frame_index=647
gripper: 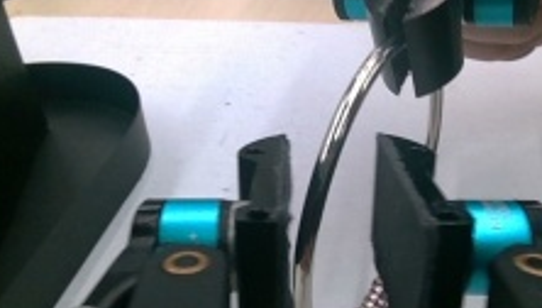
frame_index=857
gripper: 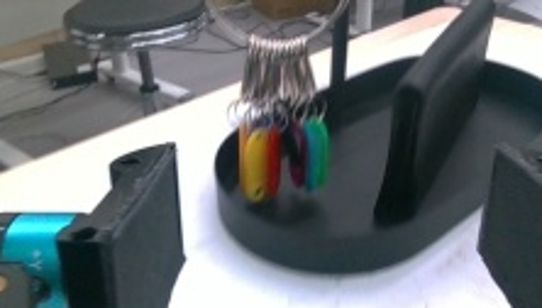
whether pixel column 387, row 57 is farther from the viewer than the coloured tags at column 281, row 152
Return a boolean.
true
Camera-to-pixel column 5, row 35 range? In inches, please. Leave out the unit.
66.4
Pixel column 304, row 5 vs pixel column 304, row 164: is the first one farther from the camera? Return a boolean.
true
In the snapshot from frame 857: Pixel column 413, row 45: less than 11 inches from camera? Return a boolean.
false
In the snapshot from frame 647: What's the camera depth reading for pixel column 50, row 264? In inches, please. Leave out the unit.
8.7
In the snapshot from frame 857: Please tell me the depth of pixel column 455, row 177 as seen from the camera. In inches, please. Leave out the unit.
14.6
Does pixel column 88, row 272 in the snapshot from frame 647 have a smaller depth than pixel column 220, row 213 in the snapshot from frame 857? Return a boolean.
true
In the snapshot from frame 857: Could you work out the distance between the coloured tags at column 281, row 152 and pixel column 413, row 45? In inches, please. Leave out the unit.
12.9
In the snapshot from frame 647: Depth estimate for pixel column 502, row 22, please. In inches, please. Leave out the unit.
4.8
